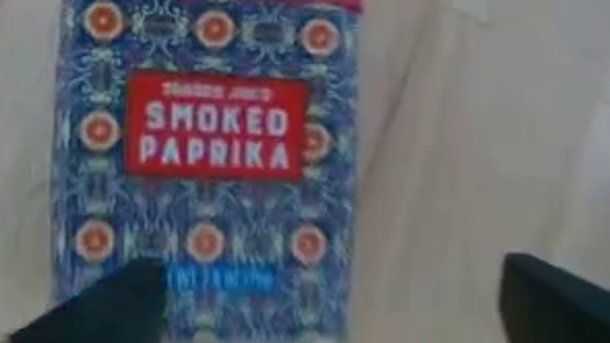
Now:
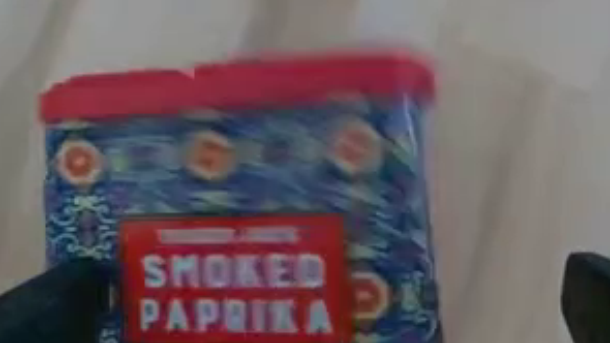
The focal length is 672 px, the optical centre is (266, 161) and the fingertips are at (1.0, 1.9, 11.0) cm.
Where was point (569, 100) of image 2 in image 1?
[467, 23]
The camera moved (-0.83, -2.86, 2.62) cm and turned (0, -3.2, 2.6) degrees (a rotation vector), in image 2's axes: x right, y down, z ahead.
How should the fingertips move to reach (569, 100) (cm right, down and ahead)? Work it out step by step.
In image 1: (467, 23)
Lens distortion: small
Without the rotation = (467, 23) rotated by (0, 3.2, -2.6) degrees = (502, 10)
Disparity in y = 10 − 100 = -90 px
Pixels from centre = 10 − 161 = -151 px
Depth = (focal length × move down − pixels from centre × move ahead) / disparity = (672 × (-2.86) − (-151) × 2.62) / (-90) = (-1921.92 − (-395.62)) / (-90) = -1526.3 / (-90) = 17.0 cm
Right of the camera = (x − centre x) × depth / focal length = (569 − 266) × 17.0 / 672 = 7.7 cm
Down from the camera = (y − centre y) × depth / focal length = (100 − 161) × 17.0 / 672 = -1.5 cm
Offset = (right, down, depth) − fingertips = (7.7, -1.5, 17.0) − (1.0, 1.9, 11.0) = (6.7, -3.4, 6.0) cm
Between the fingers? no
